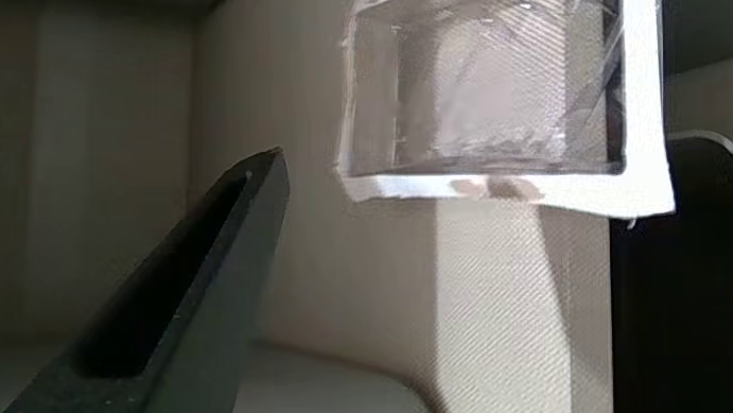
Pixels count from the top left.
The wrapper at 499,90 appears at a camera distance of 218 millimetres.
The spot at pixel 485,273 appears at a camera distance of 220 millimetres.
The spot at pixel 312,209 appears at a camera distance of 338 millimetres.
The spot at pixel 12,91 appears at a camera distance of 516 millimetres.
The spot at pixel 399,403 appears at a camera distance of 214 millimetres.
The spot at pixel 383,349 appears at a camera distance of 270 millimetres.
